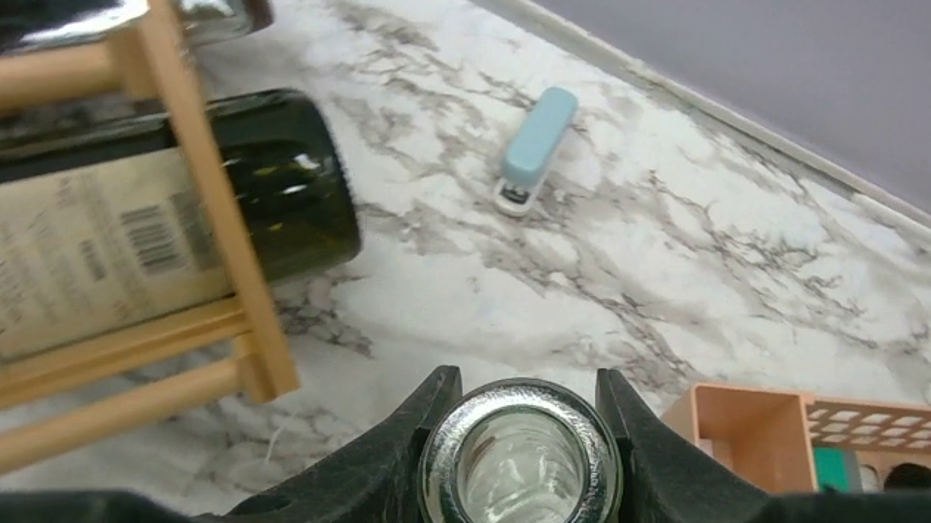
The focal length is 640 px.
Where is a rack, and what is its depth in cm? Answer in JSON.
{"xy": [139, 62], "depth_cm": 18.3}
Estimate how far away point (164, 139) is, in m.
0.227
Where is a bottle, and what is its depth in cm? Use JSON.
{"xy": [520, 478], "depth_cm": 10.8}
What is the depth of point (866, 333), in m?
0.483
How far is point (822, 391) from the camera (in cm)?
45.2
